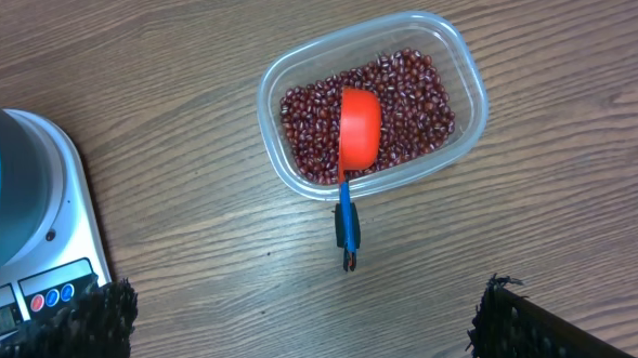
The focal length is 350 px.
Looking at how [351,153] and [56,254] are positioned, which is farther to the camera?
[56,254]

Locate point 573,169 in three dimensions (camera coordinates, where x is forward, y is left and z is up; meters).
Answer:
(0.312, -0.224, 0.009)

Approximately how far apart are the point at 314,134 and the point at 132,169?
18.1cm

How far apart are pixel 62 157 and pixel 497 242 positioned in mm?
393

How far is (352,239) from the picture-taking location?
193 mm

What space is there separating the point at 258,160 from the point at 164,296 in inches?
5.92

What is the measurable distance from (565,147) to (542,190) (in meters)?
0.045

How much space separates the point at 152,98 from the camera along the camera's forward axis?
1.105ft

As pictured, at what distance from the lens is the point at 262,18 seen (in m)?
0.340

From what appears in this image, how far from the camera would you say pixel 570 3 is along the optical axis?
32.8 cm

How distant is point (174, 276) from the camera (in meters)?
0.317

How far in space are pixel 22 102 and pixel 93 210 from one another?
144 millimetres

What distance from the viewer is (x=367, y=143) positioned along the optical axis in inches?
9.94

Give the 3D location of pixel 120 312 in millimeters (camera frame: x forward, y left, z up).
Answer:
(86, 49, -33)

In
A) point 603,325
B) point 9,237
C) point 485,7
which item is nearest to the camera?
point 9,237

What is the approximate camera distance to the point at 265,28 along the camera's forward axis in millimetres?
339

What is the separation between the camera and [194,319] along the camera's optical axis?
12.31 inches

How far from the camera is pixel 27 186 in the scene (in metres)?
0.255

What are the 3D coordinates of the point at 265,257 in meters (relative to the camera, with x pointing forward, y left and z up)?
(0.316, 0.048, -0.071)

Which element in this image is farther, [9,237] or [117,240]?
[117,240]

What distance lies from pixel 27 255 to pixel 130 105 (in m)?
0.161

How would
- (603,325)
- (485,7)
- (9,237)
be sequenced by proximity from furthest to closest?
(485,7)
(603,325)
(9,237)
